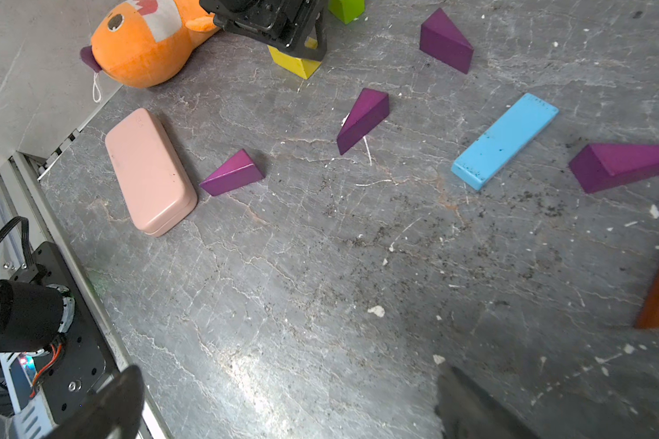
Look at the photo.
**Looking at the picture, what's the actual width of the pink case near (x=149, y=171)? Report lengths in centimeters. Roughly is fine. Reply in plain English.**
To fit around the pink case near (x=149, y=171), the fingers should spread 7 centimeters.

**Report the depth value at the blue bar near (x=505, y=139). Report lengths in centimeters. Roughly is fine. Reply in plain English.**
The blue bar near (x=505, y=139) lies at roughly 25 centimeters from the camera.

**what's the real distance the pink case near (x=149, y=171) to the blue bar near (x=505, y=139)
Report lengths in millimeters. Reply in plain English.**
The distance of the pink case near (x=149, y=171) from the blue bar near (x=505, y=139) is about 353 millimeters.

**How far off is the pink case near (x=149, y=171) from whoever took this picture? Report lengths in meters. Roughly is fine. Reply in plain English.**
The pink case near (x=149, y=171) is at a depth of 0.34 meters.

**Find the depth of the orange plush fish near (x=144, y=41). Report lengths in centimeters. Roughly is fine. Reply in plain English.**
The orange plush fish near (x=144, y=41) lies at roughly 36 centimeters from the camera.

